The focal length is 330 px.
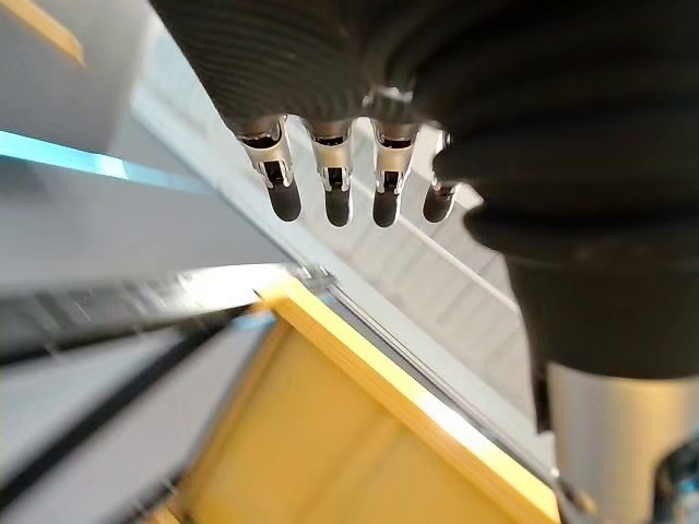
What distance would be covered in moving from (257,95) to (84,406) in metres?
0.183

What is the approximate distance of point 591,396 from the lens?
0.075m

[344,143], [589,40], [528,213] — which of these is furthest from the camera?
[344,143]

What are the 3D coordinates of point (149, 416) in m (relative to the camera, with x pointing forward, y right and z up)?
(0.242, -0.155, -0.107)

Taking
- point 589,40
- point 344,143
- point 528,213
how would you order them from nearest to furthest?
point 589,40 → point 528,213 → point 344,143

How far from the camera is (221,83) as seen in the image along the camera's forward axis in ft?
0.309

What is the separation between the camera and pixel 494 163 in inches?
2.40

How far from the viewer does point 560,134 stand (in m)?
0.051

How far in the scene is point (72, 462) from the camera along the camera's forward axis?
20.0cm

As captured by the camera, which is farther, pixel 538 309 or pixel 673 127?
pixel 538 309

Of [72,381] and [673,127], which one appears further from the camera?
[72,381]

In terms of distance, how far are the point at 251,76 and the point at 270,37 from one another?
0.059 ft

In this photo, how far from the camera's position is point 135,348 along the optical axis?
187 mm

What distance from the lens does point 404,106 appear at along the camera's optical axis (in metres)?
0.096

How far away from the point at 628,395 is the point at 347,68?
9.6 cm

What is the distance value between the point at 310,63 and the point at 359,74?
0.012m

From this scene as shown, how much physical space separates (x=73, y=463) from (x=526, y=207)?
296 millimetres

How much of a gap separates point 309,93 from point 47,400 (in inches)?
7.52

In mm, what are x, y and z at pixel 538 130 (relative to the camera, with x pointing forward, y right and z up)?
(53, 29, 23)

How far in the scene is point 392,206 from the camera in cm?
19.6

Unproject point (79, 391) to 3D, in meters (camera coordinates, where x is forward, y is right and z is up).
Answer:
(0.169, -0.145, -0.062)

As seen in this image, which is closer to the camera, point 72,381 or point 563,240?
point 563,240

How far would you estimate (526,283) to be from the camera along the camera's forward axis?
74 mm
